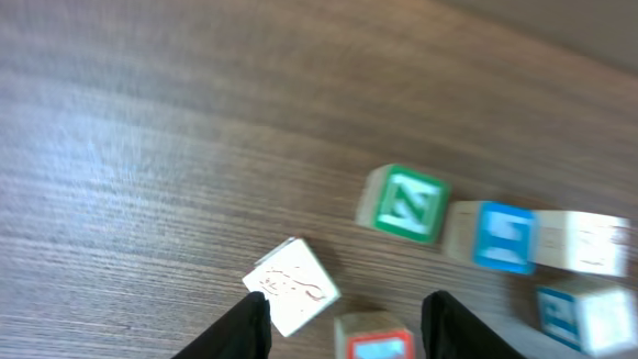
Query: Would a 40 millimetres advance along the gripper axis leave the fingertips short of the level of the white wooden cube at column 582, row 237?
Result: yes
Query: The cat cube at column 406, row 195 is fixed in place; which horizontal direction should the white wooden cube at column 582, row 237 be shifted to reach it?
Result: left
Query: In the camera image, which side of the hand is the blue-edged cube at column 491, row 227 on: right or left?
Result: right
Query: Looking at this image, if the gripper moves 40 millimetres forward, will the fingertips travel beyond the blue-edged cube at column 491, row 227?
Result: no
